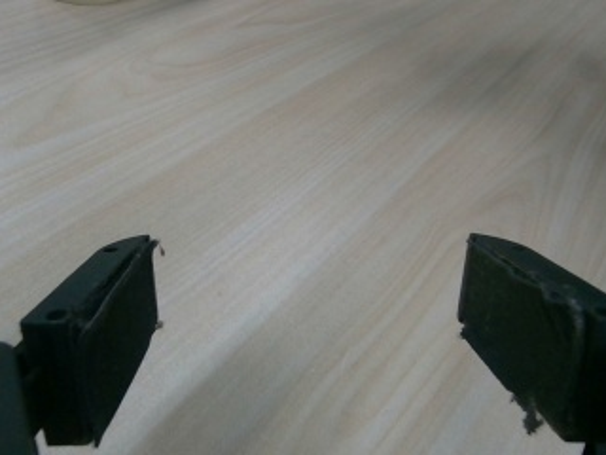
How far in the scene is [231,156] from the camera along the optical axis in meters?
0.19

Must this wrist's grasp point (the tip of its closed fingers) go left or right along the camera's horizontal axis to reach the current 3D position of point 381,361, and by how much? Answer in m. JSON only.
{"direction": "right", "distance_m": 0.025}

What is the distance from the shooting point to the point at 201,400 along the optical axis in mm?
126

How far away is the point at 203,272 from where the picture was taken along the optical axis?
15.3 centimetres

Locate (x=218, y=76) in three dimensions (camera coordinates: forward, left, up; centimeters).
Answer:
(22.8, 4.8, 8.5)

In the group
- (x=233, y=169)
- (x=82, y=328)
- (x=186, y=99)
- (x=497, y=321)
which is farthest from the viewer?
(x=186, y=99)

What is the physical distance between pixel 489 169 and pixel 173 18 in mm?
211

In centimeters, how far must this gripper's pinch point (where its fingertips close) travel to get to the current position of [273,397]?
5.3

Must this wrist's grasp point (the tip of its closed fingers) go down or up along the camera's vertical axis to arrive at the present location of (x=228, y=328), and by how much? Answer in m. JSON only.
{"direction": "down", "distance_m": 0.029}

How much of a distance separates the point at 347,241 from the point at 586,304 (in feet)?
0.37

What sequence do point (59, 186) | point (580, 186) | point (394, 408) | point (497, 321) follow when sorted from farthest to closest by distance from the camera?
point (580, 186) → point (59, 186) → point (394, 408) → point (497, 321)

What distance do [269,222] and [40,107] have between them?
12.4 centimetres

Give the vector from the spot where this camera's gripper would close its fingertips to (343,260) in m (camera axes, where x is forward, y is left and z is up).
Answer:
(0.058, -0.014, -0.007)

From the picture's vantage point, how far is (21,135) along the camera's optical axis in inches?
6.82

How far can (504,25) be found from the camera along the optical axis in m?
0.35

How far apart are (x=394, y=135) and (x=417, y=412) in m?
0.14

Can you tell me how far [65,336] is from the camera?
5.8 cm

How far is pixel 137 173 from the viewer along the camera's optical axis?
6.87 inches

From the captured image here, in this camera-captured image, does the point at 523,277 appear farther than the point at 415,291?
No

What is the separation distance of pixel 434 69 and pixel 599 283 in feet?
0.54

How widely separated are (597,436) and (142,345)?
0.08 meters

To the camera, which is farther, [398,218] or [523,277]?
[398,218]

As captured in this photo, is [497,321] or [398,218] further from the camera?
[398,218]

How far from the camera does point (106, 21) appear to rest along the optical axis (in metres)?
0.24

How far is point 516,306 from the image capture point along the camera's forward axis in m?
0.08

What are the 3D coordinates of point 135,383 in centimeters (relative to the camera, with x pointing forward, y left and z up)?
(12.4, 5.2, -4.9)

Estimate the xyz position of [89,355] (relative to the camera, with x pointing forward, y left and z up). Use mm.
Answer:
(62, 33, -20)
